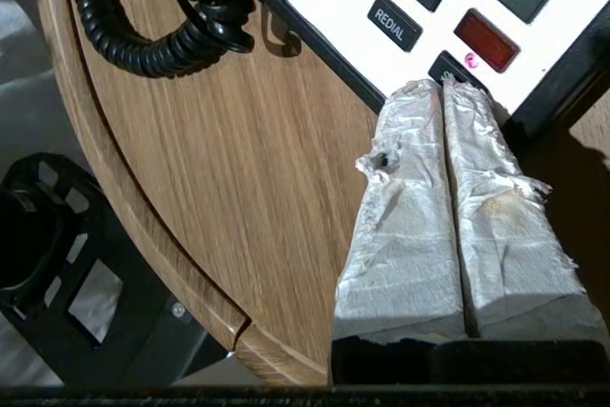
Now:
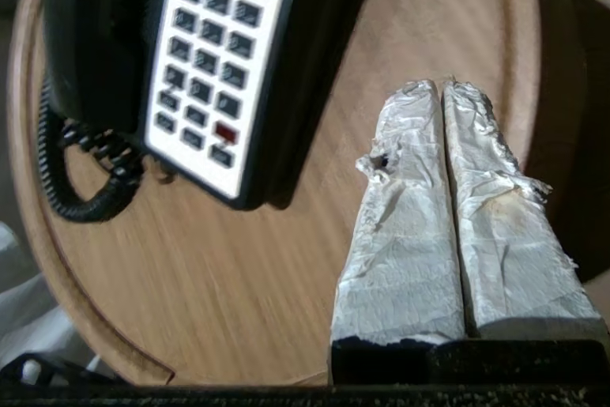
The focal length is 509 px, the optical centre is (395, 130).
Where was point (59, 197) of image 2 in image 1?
[100, 21]
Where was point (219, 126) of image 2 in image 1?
[469, 20]
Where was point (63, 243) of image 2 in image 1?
[100, 83]
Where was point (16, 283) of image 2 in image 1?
[32, 72]
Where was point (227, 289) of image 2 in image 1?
hidden
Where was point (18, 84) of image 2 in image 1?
out of view
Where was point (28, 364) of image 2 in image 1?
[42, 166]
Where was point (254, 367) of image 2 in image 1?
hidden
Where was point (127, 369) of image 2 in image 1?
[180, 285]
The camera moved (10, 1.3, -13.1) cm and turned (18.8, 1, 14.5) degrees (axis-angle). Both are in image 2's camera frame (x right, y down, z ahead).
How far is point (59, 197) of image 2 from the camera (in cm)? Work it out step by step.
Match in image 1: (100, 21)
Lens distortion: small
Corrected for the turn = (100, 21) rotated by (-18.8, -1, -14.5) degrees = (89, 268)
Disparity in y = 268 - 197 = 71 px
Pixels from centre = 268 - 130 = 138 px
Depth = (focal length * move down - pixels from centre * move ahead) / disparity = (509 * 1.3 - 138 * (-13.1)) / 71 = (661.7 - (-1807.8)) / 71 = 2469.5 / 71 = 34.8 cm
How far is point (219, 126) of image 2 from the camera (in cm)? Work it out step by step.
Match in image 1: (469, 20)
Lens distortion: small
Corrected for the turn = (469, 20) rotated by (-18.8, -1, -14.5) degrees = (450, 174)
Disparity in x = 450 - 219 = 231 px
Pixels from centre = 450 - 395 = 55 px
Depth = (focal length * move right - pixels from centre * move ahead) / disparity = (509 * 10 - 55 * (-13.1)) / 231 = (5090 - (-720.5)) / 231 = 5810.5 / 231 = 25.2 cm
